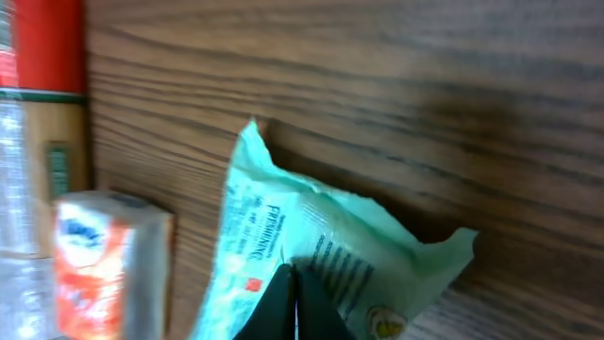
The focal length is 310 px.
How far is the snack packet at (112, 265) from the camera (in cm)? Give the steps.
Real size ≈ 5.0 cm
Edges: (55, 265), (168, 265)
Size in pixels = 168 − 55 = 113 px
Distance from the camera = focal length × real size ÷ size in pixels = 310 × 5.0 ÷ 113 = 13.7 cm
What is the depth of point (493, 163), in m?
0.087
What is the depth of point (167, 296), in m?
0.155
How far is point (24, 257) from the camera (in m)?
0.154
